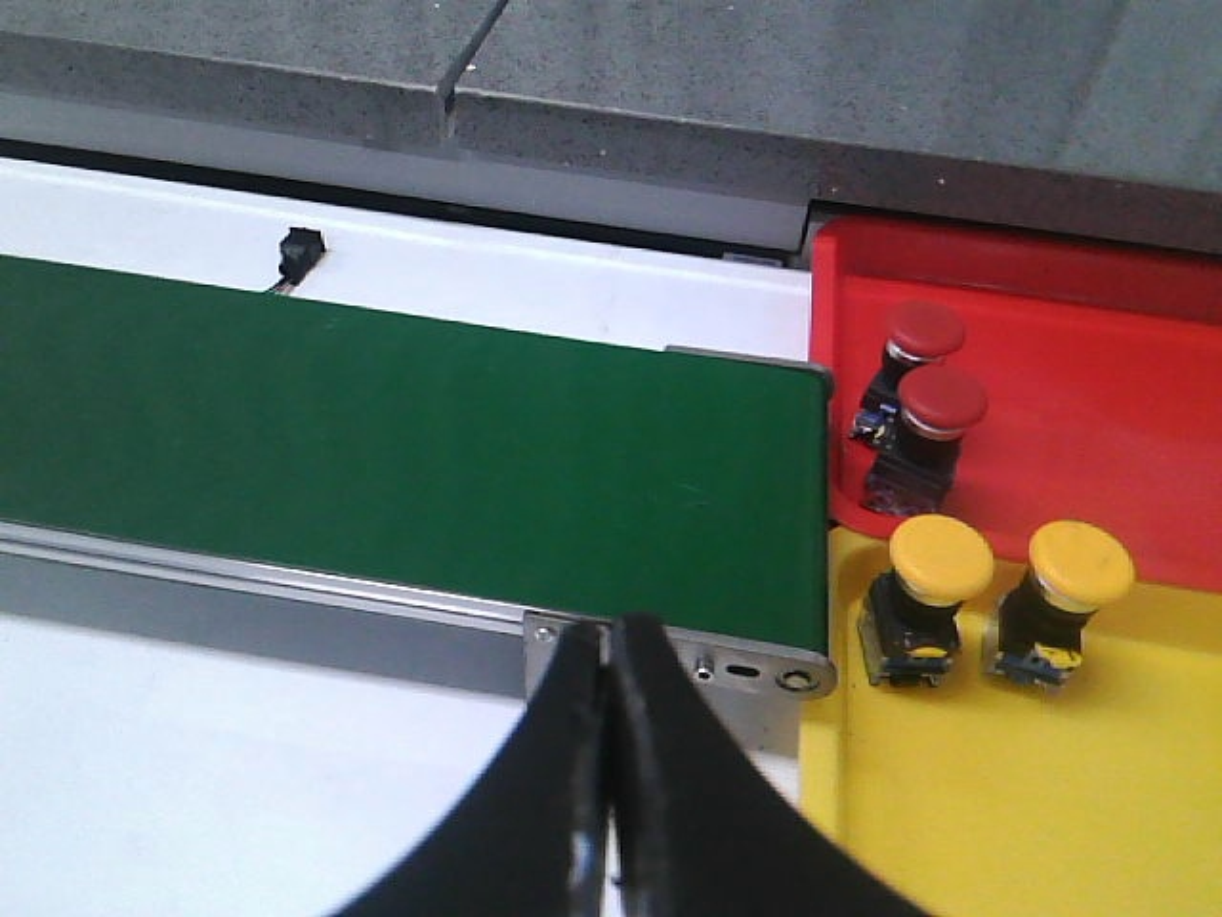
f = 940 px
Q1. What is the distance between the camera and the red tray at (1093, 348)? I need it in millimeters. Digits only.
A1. 555

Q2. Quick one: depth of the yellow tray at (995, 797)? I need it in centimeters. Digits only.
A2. 37

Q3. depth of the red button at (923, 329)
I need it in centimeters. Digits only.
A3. 44

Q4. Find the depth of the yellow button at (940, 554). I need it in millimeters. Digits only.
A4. 353

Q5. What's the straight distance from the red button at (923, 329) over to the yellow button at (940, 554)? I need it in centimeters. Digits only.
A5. 13

